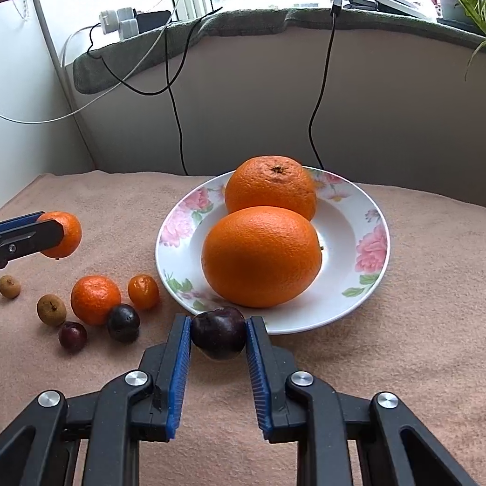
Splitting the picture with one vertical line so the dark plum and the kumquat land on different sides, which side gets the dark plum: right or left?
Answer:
right
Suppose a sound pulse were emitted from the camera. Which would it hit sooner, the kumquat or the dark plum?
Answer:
the dark plum
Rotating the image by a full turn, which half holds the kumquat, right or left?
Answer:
left
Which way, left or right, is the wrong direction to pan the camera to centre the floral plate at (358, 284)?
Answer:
left
